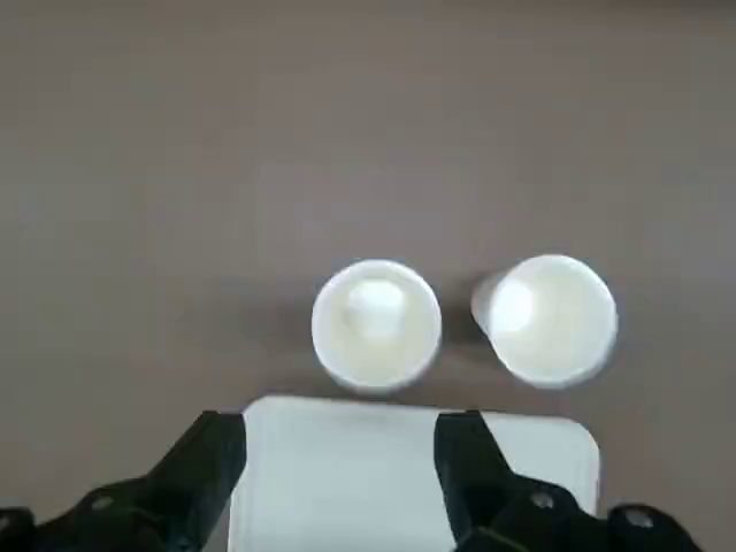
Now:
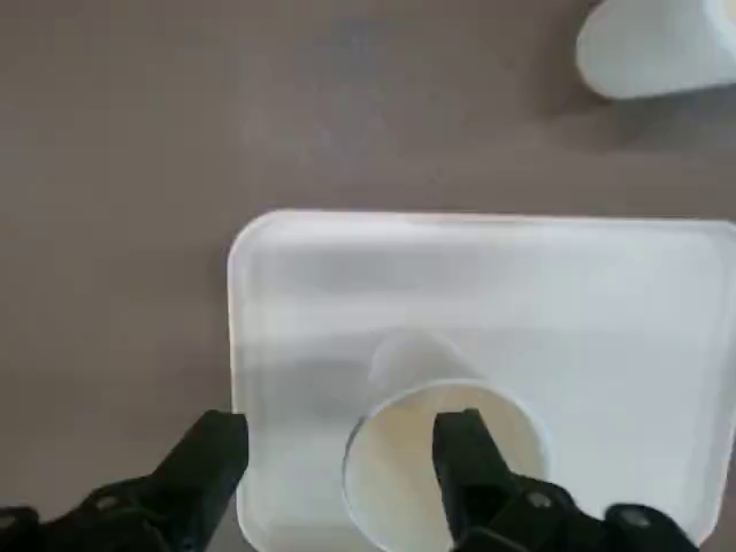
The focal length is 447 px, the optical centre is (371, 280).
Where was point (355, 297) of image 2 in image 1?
[321, 458]
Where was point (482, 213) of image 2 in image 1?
[409, 407]
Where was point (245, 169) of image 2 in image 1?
[256, 369]
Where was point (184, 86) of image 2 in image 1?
[223, 316]
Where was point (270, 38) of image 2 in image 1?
[279, 291]
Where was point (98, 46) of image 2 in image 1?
[173, 290]
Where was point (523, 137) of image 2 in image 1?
[438, 360]
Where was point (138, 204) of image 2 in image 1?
[184, 386]
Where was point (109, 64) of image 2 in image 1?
[179, 301]
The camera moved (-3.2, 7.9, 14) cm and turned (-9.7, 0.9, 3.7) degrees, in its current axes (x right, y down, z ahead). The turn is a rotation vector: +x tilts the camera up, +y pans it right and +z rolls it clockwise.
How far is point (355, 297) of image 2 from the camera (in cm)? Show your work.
In image 1: (321, 458)
Lens distortion: small
Without the rotation = (321, 458) rotated by (9.7, -0.9, -3.7) degrees = (325, 378)
Parallax in y = 378 − 297 = 81 px
Pixels from centre = 378 − 280 = 98 px
Depth = (focal length × move down − pixels from centre × move ahead) / parallax = (447 × 7.9 − 98 × 14) / 81 = (3531.3 − 1372) / 81 = 2159.3 / 81 = 26.7 cm
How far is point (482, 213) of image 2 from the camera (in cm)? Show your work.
In image 1: (409, 407)
Lens distortion: small
Without the rotation = (409, 407) rotated by (9.7, -0.9, -3.7) degrees = (406, 326)
Parallax in y = 326 − 213 = 113 px
Pixels from centre = 326 − 280 = 46 px
Depth = (focal length × move down − pixels from centre × move ahead) / parallax = (447 × 7.9 − 46 × 14) / 113 = (3531.3 − 644) / 113 = 2887.3 / 113 = 25.6 cm
